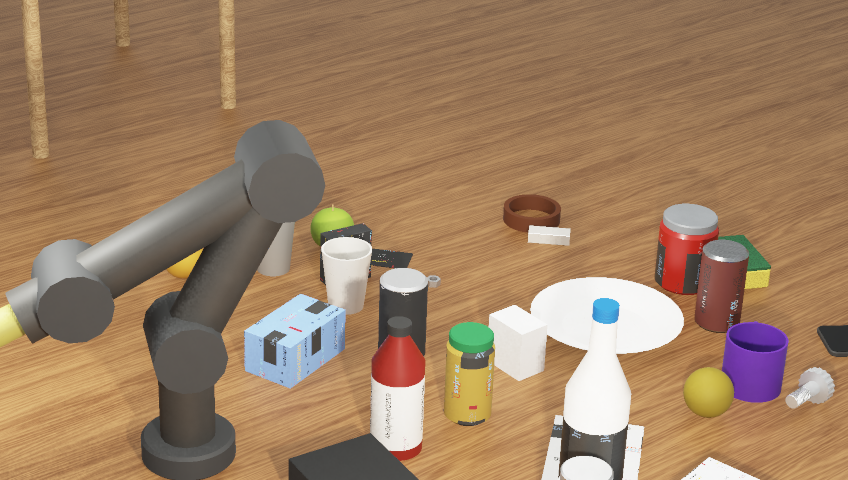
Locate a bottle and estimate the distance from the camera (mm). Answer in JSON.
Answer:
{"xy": [398, 391], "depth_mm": 2154}

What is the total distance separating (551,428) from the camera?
7.480ft

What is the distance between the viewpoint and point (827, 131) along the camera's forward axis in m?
3.181

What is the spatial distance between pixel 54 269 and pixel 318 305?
473mm

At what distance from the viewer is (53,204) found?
2.813m

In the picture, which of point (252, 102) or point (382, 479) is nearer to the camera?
point (382, 479)

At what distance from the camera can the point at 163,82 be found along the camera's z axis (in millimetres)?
3284

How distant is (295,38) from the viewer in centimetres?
351.2

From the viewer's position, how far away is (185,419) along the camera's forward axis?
6.991ft

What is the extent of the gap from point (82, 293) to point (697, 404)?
0.812m

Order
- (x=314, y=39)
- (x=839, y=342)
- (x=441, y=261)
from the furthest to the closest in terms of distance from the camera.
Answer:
(x=314, y=39) → (x=441, y=261) → (x=839, y=342)

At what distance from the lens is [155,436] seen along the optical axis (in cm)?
217.1

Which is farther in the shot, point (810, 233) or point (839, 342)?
point (810, 233)

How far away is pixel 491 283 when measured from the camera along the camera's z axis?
2626 millimetres

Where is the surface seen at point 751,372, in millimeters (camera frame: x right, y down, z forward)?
(438, 177, 2332)

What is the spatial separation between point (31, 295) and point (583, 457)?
2.200ft

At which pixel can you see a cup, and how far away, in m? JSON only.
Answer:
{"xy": [346, 272], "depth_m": 2.486}

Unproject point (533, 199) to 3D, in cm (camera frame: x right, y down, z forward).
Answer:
(17.9, -6.6, 284.5)

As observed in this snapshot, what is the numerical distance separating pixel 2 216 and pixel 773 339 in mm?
1223
